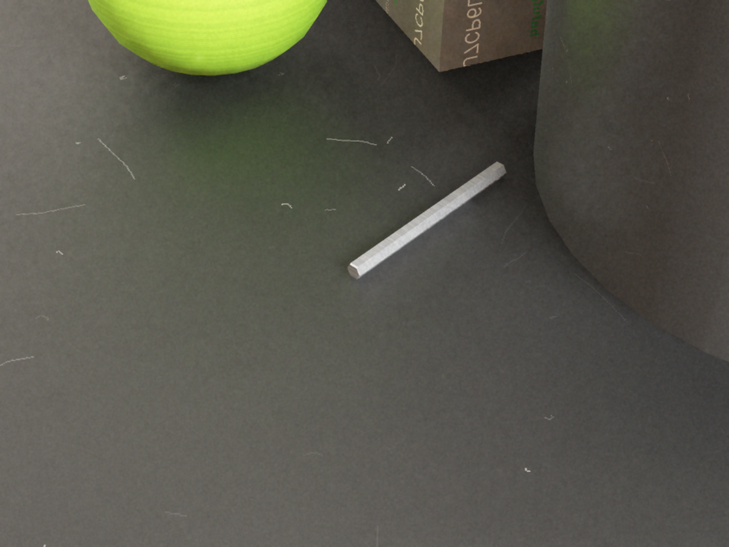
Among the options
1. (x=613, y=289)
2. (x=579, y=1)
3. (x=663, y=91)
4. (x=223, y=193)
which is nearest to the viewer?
(x=663, y=91)

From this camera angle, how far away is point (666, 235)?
1.211 feet

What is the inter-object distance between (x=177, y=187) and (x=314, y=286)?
61 mm

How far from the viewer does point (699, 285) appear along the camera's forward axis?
1.213 feet

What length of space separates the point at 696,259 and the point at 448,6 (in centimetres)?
14.2

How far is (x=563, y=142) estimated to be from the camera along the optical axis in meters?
0.400

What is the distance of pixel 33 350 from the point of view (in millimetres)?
375

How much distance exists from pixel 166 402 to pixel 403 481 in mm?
64

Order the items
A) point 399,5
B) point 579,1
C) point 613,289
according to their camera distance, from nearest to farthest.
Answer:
1. point 579,1
2. point 613,289
3. point 399,5

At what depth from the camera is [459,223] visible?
420mm

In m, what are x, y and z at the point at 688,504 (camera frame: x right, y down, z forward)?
(0.077, 0.055, 0.340)

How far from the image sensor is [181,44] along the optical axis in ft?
1.450

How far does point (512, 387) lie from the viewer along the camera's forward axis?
36.9cm

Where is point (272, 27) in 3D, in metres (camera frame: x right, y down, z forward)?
(-0.028, -0.076, 0.445)

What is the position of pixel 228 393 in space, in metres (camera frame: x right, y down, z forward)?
(-0.035, 0.030, 0.365)

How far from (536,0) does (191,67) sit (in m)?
0.118

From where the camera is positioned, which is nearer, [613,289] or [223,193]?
[613,289]

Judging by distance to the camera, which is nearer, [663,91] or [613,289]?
[663,91]

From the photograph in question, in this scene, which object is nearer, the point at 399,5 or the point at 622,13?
the point at 622,13

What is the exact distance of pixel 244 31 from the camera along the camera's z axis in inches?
17.33

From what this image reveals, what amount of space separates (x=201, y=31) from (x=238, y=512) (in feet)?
0.545

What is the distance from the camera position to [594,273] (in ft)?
1.321

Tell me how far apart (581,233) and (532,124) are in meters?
0.069
